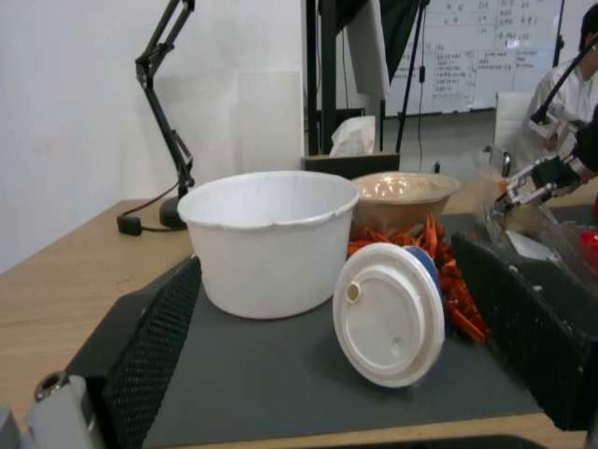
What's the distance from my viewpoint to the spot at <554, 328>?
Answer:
approximately 7.5 cm
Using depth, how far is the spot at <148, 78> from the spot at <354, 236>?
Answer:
approximately 52.5 cm
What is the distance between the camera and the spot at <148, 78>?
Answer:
approximately 66.3 cm
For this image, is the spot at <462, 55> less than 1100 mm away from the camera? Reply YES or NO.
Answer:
NO
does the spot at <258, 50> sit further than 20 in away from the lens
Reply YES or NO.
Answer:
YES
